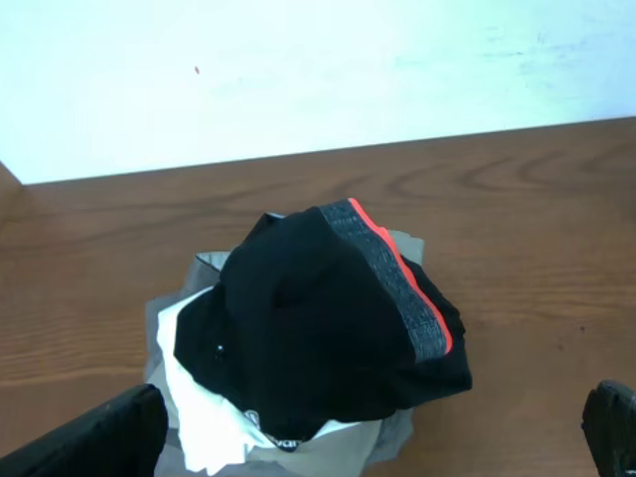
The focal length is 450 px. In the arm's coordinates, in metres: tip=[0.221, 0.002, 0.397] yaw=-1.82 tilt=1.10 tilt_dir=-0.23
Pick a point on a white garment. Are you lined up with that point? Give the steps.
White garment: pixel (202, 411)
Spot straight below the gripper: below the picture
Offset right in the picture ≈ -0.166 m
Offset up in the picture ≈ 0.092 m
Picture right, in the arm's axes = (cos(yaw), sin(yaw)) = (cos(-1.82), sin(-1.82)) = (-0.247, -0.969)
Picture up, in the arm's axes = (-sin(yaw), cos(yaw)) = (0.969, -0.247)
Move = offset right × picture right + offset up × picture up = -0.166 × (-0.247, -0.969) + 0.092 × (0.969, -0.247) = (0.130, 0.138) m
Target = tip + move = (0.221, 0.002) + (0.130, 0.138) = (0.351, 0.140) m
Distance to move = √(0.130² + 0.138²) = 0.190 m
Lined up (within 0.02 m)? 0.190 ≥ 0.02, so no
